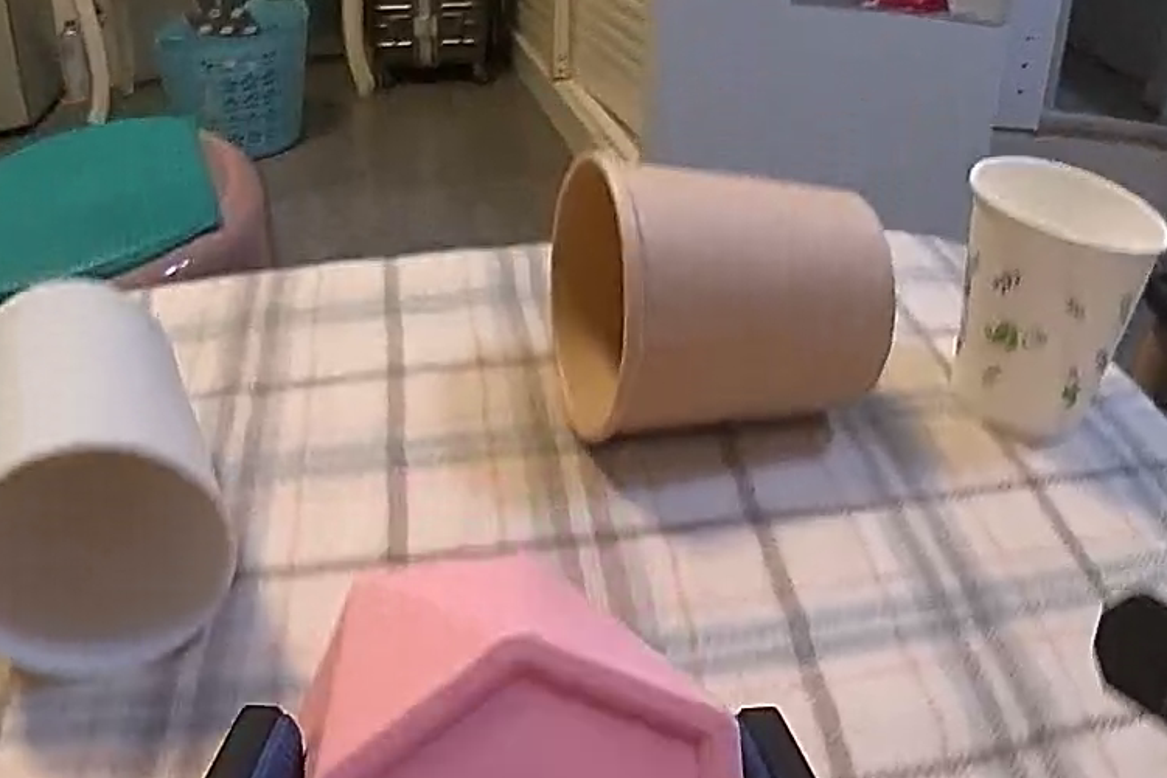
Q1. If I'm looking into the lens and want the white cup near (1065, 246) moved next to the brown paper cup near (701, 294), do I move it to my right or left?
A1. right

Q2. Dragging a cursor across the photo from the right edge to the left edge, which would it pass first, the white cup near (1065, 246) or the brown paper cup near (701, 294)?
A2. the white cup

